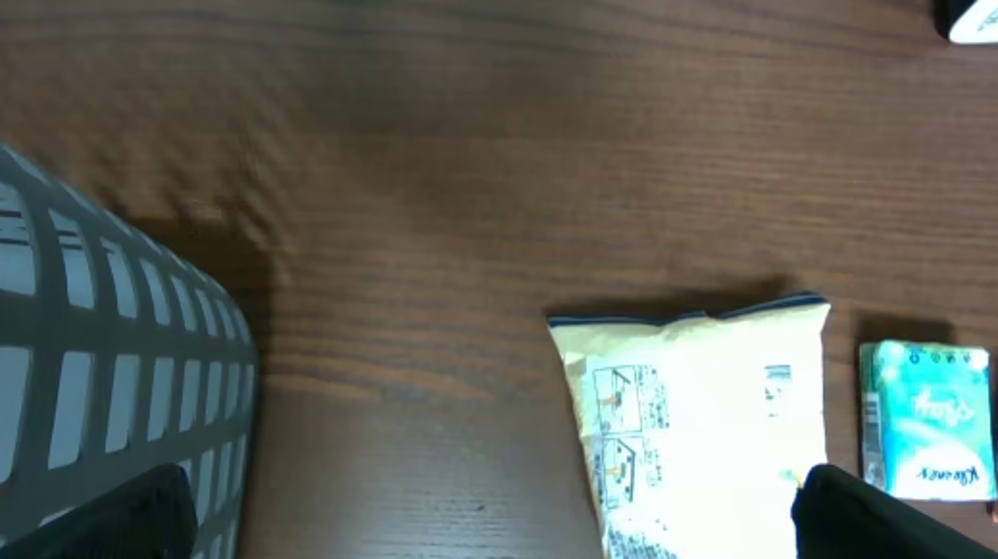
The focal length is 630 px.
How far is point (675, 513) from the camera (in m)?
0.279
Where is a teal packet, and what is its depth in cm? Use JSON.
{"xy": [927, 435], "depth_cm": 29.1}
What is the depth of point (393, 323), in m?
0.328
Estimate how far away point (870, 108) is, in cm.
34.7
